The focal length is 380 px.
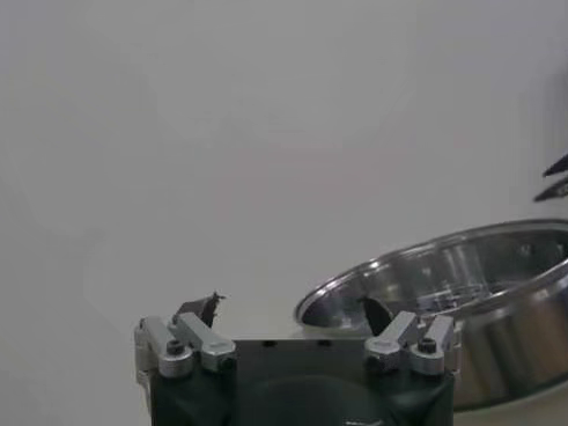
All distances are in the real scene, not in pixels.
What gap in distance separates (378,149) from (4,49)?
0.668m

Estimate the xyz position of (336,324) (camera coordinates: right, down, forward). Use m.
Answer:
(0.066, 0.142, 0.488)

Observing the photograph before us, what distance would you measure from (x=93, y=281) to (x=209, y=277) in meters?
0.190

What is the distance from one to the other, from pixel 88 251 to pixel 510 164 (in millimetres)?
872

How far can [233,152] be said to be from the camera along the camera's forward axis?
677 mm

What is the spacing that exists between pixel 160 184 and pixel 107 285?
0.616 ft

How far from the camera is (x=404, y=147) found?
77.8cm

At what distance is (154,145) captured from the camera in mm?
640

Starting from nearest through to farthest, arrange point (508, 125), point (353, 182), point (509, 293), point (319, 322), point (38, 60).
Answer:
1. point (509, 293)
2. point (319, 322)
3. point (38, 60)
4. point (353, 182)
5. point (508, 125)

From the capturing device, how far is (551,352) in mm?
270

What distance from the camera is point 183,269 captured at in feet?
2.118

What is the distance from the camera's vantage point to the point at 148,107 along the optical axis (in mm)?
640

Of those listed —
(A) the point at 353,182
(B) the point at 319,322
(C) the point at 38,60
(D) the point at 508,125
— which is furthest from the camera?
(D) the point at 508,125

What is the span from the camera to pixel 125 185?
0.625m

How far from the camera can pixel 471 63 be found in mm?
848

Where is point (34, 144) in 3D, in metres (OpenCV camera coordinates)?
(-0.400, -0.110, 0.590)

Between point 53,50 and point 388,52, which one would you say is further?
point 388,52

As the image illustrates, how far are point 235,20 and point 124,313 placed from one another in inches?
21.66

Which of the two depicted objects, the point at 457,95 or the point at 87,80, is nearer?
the point at 87,80

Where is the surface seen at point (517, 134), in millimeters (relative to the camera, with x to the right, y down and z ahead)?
(523, -175, 866)

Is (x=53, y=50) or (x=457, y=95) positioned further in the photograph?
(x=457, y=95)

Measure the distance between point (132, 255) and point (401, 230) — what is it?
1.658ft

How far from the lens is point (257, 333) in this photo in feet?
2.215
